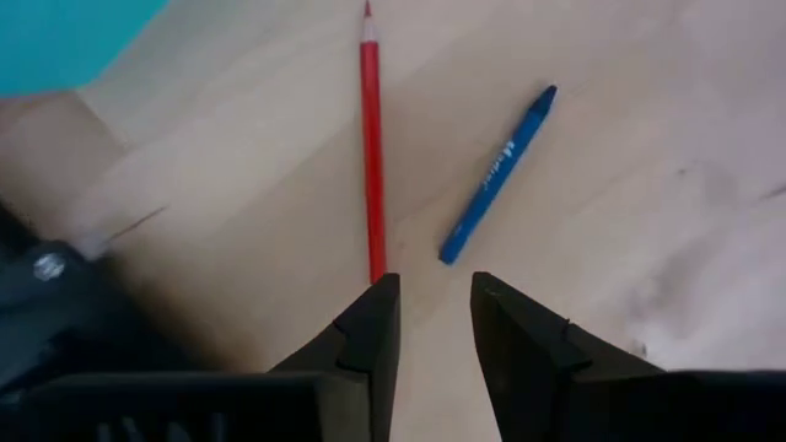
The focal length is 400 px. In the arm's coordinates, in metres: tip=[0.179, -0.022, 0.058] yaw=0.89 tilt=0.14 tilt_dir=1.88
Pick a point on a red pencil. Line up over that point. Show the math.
Red pencil: pixel (370, 44)
Spot straight below the gripper: (407, 231)
Offset right in the picture ≈ -0.015 m
Offset up in the picture ≈ 0.077 m
Picture right, in the arm's axes = (cos(yaw), sin(yaw)) = (cos(0.89), sin(0.89)) = (0.629, 0.777)
Picture up, in the arm's axes = (-sin(yaw), cos(yaw)) = (-0.777, 0.629)
Move = offset right * picture right + offset up * picture up = -0.015 * (0.629, 0.777) + 0.077 * (-0.777, 0.629) = (-0.069, 0.037) m
New position = tip + move = (0.179, -0.022) + (-0.069, 0.037) = (0.110, 0.015) m
Length of the move = sqrt((-0.069)^2 + 0.037^2) = 0.078 m
Lined up before moving (within 0.02 m)? 0.078 >= 0.02, so no
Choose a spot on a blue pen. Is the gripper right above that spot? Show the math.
Blue pen: pixel (536, 114)
Spot straight below the gripper: (407, 231)
Offset right in the picture ≈ 0.053 m
Offset up in the picture ≈ 0.051 m
Picture right, in the arm's axes = (cos(yaw), sin(yaw)) = (cos(0.89), sin(0.89)) = (0.629, 0.777)
Picture up, in the arm's axes = (-sin(yaw), cos(yaw)) = (-0.777, 0.629)
Move = offset right * picture right + offset up * picture up = 0.053 * (0.629, 0.777) + 0.051 * (-0.777, 0.629) = (-0.006, 0.073) m
New position = tip + move = (0.179, -0.022) + (-0.006, 0.073) = (0.173, 0.051) m
Length of the move = sqrt((-0.006)^2 + 0.073^2) = 0.073 m
Lined up (within 0.02 m)? 0.073 >= 0.02, so no
